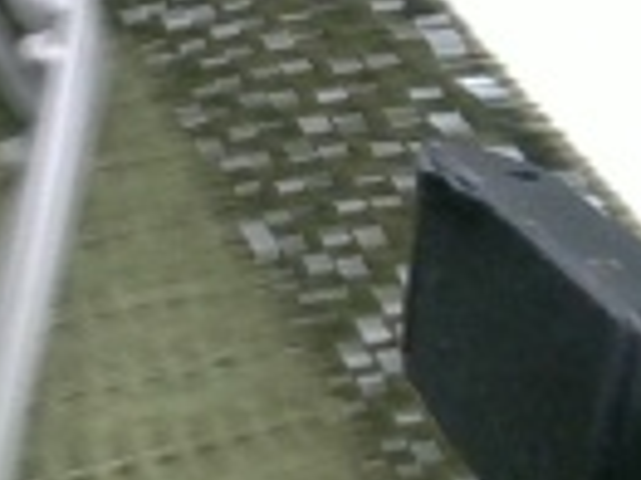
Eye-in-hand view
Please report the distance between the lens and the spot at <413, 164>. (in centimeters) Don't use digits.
Twenty-seven centimetres.

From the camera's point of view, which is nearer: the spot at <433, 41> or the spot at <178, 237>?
The spot at <433, 41>.

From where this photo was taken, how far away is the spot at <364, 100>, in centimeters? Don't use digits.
Twenty-eight centimetres.

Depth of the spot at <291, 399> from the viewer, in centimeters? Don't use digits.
Thirty-one centimetres.

